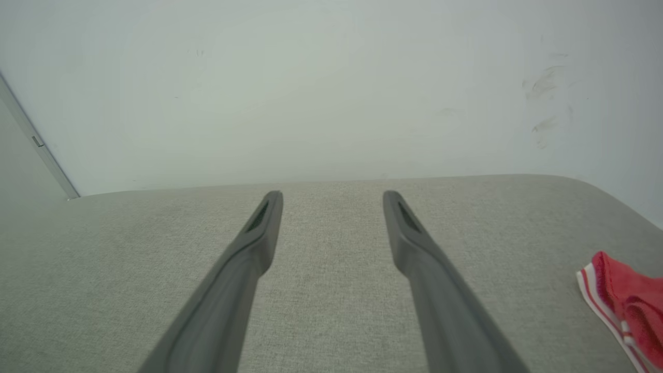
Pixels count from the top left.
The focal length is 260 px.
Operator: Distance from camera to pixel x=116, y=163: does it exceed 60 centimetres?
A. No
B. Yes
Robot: B.
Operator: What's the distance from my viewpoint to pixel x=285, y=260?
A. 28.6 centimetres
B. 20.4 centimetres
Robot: A.
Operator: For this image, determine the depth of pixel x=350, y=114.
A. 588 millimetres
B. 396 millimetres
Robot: A.
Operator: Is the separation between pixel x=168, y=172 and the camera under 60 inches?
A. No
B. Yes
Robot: B.
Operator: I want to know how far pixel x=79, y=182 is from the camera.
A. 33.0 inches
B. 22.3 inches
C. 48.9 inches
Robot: A.
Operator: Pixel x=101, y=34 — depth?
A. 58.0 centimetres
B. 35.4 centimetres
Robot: A.
